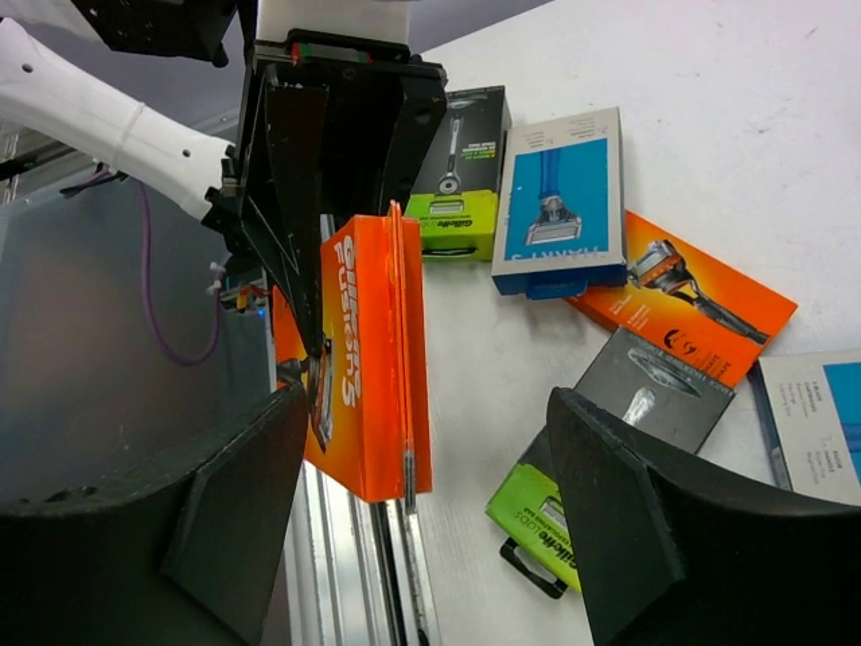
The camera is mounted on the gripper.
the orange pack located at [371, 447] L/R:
left
